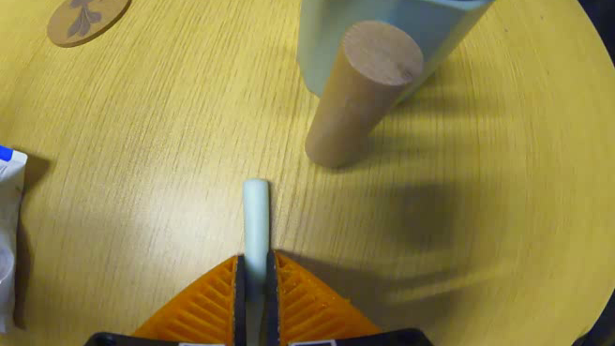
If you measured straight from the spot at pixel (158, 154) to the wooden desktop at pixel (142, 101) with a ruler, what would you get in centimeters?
4.1
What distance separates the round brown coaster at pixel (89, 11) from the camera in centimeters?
16.3
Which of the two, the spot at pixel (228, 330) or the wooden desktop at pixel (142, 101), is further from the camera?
wooden desktop at pixel (142, 101)
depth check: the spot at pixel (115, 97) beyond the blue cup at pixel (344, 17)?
yes
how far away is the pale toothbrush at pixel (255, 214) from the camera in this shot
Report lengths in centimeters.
14.7
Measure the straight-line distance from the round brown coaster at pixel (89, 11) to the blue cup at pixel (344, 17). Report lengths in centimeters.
21.7
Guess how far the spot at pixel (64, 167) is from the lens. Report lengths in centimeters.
14.4
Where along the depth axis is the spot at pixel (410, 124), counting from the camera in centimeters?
17.4
